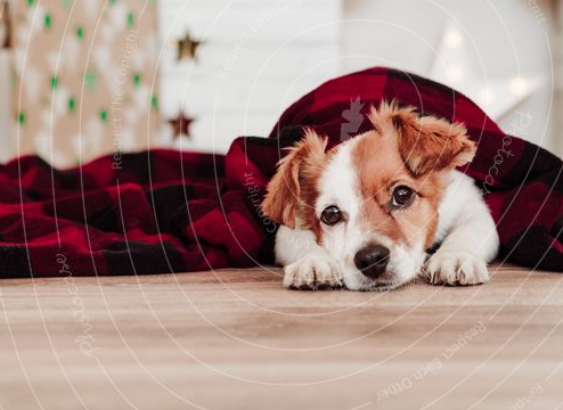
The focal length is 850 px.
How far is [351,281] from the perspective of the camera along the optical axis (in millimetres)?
1441

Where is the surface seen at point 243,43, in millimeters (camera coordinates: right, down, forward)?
(-152, -641, 3371)

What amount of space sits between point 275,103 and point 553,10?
1178 mm

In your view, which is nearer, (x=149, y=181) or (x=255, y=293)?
(x=255, y=293)

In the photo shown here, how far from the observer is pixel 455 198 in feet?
5.34

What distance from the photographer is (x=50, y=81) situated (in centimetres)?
351

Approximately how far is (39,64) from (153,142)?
1.82 ft

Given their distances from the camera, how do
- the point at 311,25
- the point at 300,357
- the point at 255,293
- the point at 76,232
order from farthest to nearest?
the point at 311,25, the point at 76,232, the point at 255,293, the point at 300,357

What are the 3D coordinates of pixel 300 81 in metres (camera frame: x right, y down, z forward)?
(0.07, -0.48, 3.30)

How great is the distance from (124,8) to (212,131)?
633 millimetres

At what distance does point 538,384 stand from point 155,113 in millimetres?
2634

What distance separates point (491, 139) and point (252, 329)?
71 cm

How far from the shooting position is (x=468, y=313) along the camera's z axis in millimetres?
1296

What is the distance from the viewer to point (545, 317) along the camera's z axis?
4.19 ft

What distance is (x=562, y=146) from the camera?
130 inches

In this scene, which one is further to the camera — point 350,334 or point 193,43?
point 193,43

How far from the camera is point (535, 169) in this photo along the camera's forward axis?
1.70 meters

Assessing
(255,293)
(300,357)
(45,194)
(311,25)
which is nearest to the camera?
(300,357)

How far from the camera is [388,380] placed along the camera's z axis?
3.51ft

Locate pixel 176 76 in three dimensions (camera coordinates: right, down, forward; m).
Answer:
(-0.42, -0.51, 3.38)

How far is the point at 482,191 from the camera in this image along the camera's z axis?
5.60 feet

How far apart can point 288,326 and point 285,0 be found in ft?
7.41

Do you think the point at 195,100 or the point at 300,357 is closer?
the point at 300,357
